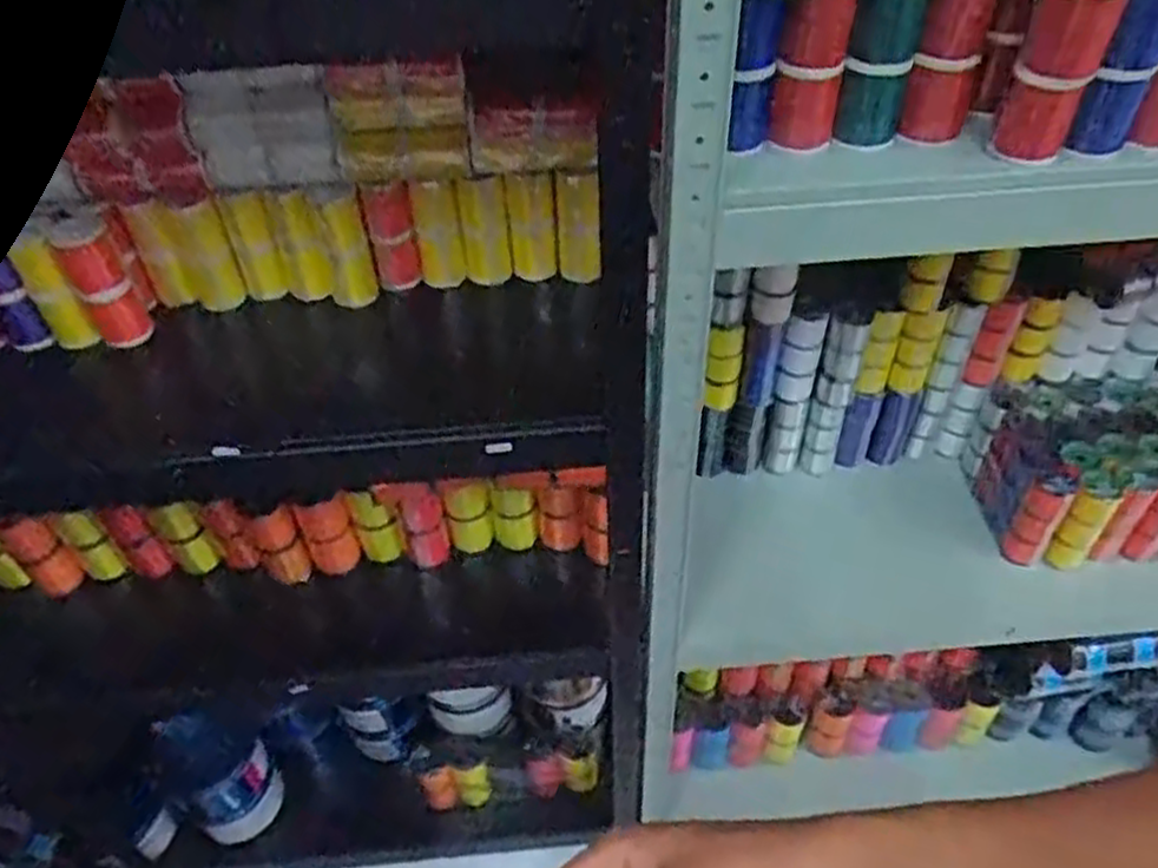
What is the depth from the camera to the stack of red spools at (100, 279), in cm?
74.3
